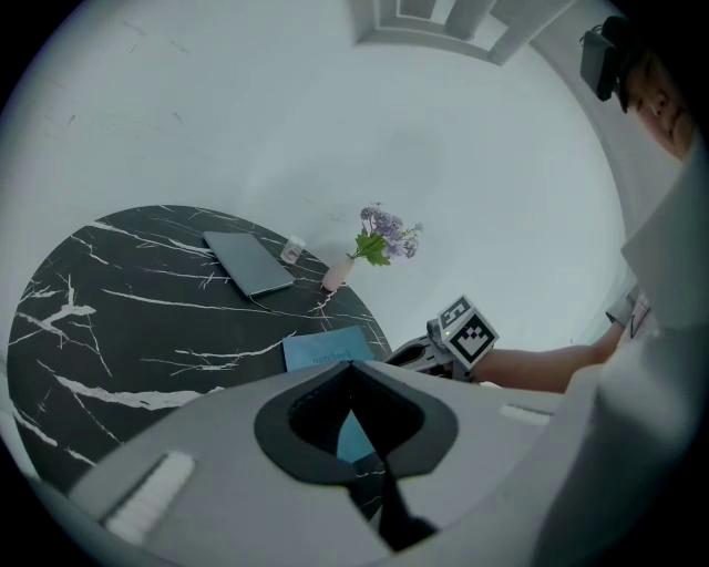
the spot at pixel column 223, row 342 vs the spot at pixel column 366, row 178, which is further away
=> The spot at pixel column 366, row 178.
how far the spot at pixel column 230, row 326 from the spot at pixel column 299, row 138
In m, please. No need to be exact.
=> 0.68 meters.
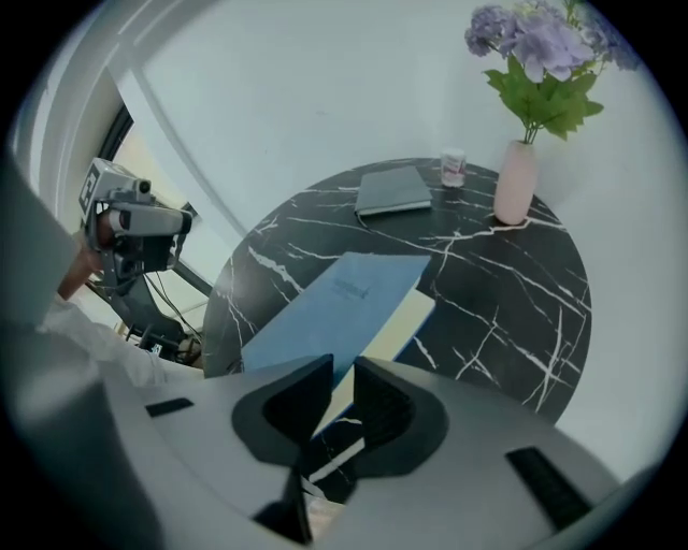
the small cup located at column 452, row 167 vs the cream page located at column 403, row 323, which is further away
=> The small cup.
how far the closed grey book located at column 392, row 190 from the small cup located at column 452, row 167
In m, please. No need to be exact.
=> 0.14 meters.
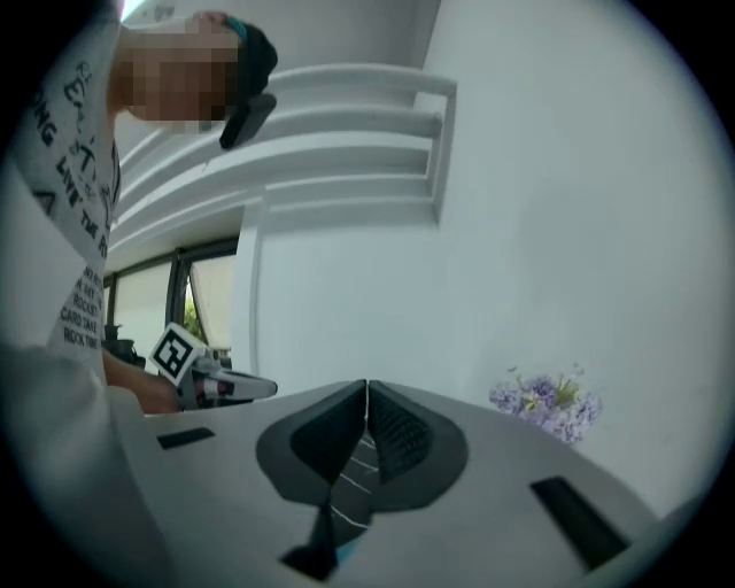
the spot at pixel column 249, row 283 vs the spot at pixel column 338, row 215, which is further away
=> The spot at pixel column 338, row 215.
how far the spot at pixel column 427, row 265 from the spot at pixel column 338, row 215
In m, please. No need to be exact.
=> 0.53 meters.
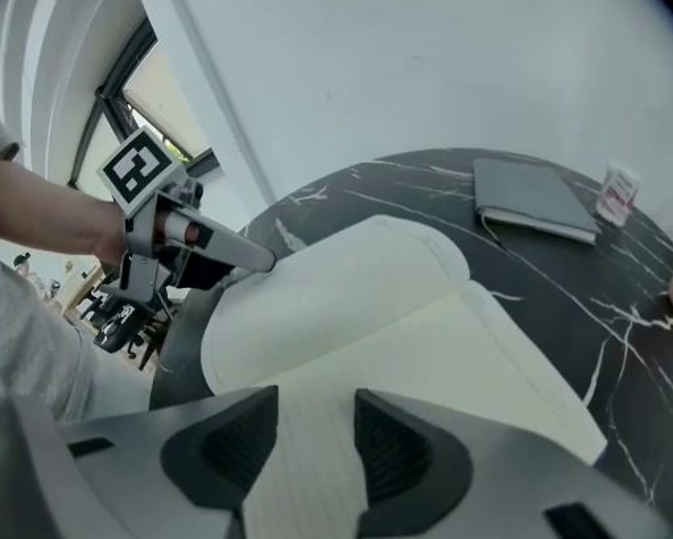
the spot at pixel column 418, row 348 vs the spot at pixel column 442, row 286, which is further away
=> The spot at pixel column 442, row 286.
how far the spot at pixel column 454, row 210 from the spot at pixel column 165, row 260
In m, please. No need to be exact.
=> 0.33 meters.
